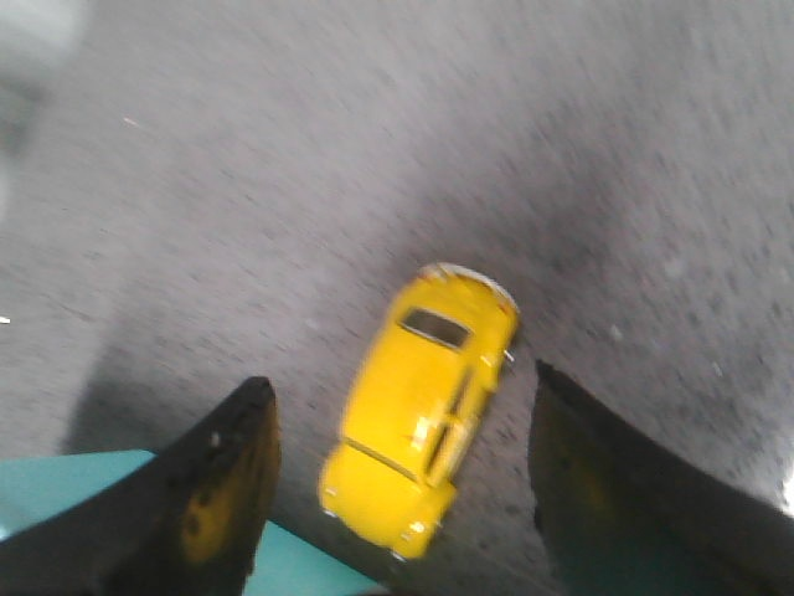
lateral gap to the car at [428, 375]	Right 1.2 centimetres.
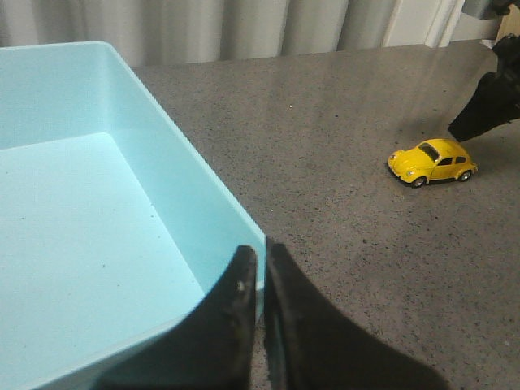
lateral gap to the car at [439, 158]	Right 20.8 centimetres.
